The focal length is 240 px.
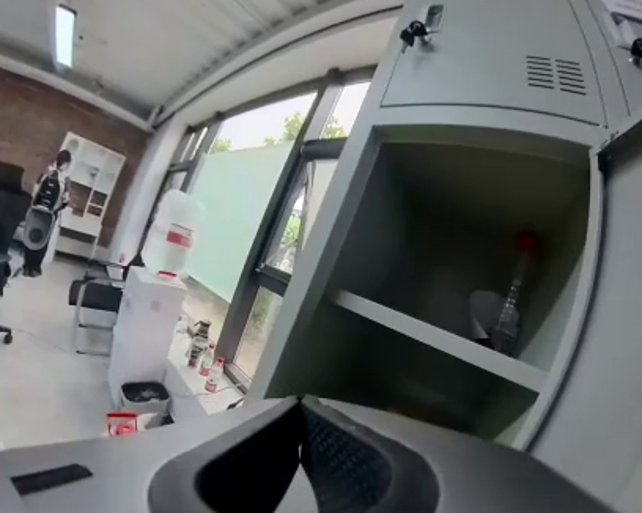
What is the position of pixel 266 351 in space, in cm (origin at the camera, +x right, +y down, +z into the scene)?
(-6.7, 11.8, 27.4)

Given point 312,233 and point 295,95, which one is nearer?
point 312,233

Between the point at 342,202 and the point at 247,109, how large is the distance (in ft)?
8.12

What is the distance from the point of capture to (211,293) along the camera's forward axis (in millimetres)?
1726

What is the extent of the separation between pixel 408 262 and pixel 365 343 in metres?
0.22

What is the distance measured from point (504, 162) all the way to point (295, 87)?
6.849ft

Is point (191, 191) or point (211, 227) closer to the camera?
point (211, 227)

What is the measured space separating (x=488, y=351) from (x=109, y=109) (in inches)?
193.18

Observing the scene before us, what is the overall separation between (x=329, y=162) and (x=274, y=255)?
0.66 m

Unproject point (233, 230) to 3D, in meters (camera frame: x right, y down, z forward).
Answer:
(-0.659, -0.204, 1.727)

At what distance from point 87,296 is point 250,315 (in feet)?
3.91

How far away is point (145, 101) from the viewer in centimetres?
292.0

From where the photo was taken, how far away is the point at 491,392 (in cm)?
35.5

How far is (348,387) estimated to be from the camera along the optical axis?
500mm

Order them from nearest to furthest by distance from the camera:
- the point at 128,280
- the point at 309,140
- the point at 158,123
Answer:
the point at 128,280
the point at 309,140
the point at 158,123

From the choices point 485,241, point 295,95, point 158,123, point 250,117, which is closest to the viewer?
point 485,241

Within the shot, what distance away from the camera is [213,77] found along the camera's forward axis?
201.9cm

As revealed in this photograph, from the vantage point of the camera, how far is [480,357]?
0.20 m

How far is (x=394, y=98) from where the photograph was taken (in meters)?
0.28

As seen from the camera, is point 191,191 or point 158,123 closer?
point 191,191

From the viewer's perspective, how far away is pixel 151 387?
41.91 inches

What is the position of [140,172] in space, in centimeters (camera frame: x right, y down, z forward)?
(-272.2, -135.2, 300.2)

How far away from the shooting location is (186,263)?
1239 mm
